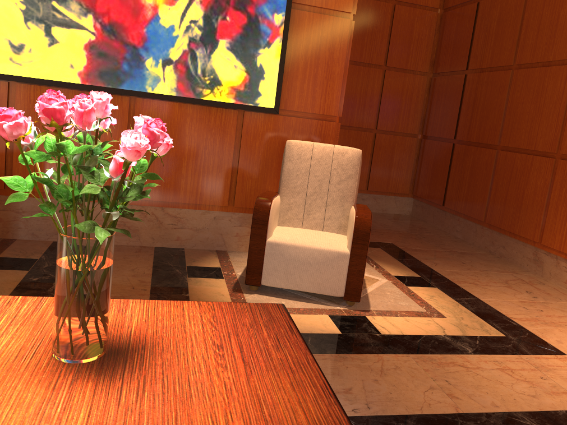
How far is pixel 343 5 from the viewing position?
3.76 meters

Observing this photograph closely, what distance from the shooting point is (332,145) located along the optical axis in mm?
3472

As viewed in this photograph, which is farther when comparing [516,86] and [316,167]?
[516,86]

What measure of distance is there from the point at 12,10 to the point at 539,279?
4573mm

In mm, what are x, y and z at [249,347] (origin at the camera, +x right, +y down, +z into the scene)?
(-88, 345, 1288)

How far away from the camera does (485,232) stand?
5216 mm

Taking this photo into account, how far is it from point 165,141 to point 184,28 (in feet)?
8.67

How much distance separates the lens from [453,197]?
5730mm

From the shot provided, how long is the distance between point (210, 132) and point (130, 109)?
0.60 m

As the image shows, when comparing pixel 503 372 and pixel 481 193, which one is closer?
pixel 503 372

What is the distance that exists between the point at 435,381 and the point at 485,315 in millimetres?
1135

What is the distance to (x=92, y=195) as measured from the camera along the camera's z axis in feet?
3.85

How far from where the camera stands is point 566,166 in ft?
13.6

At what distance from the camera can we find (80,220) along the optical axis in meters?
3.72

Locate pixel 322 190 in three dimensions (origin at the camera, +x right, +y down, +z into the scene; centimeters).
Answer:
(27, -15, 343)

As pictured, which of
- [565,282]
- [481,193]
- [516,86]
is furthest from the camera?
[481,193]

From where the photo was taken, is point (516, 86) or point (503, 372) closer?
point (503, 372)

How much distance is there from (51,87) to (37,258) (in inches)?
46.5

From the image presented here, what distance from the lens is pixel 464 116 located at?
221 inches

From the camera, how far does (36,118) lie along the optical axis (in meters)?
3.47

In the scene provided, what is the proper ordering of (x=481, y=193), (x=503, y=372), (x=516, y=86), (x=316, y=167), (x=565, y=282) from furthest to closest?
(x=481, y=193) → (x=516, y=86) → (x=565, y=282) → (x=316, y=167) → (x=503, y=372)

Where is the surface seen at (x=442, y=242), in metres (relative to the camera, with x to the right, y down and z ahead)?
(1.69, 0.32, 5.31)

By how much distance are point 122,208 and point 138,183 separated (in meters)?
0.08
